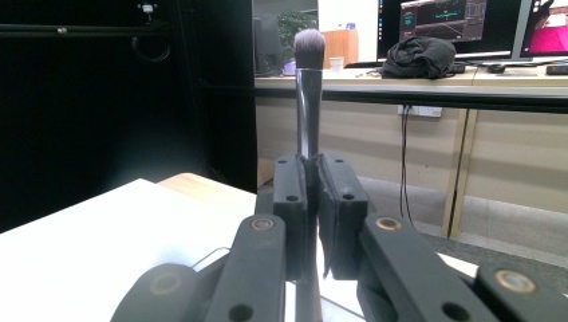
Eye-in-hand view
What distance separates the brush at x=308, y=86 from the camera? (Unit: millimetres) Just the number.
101
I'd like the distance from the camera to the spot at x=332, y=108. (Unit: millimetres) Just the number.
1473
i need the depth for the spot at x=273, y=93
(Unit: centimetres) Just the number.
120.5
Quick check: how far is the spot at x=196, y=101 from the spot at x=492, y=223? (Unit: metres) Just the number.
1.534
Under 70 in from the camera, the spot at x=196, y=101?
Yes
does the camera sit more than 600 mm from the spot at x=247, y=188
Yes
